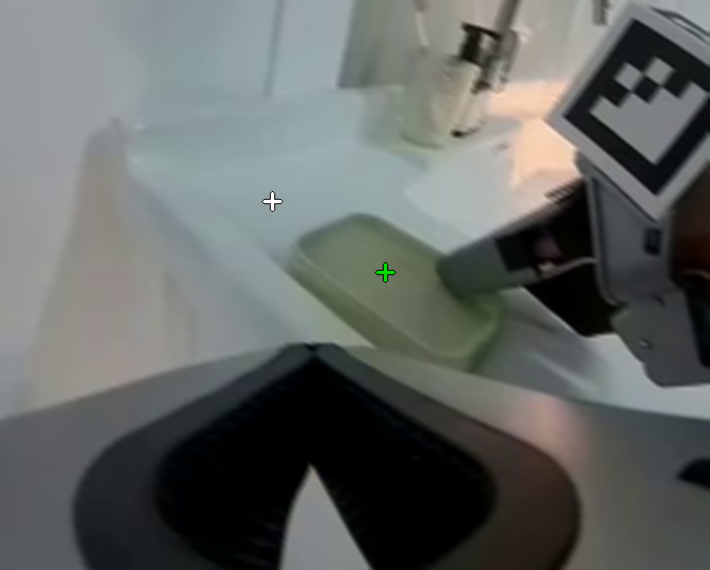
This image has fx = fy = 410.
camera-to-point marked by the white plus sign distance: 29.1 centimetres
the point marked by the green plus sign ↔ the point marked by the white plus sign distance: 9.8 centimetres
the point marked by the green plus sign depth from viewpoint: 26.0 centimetres
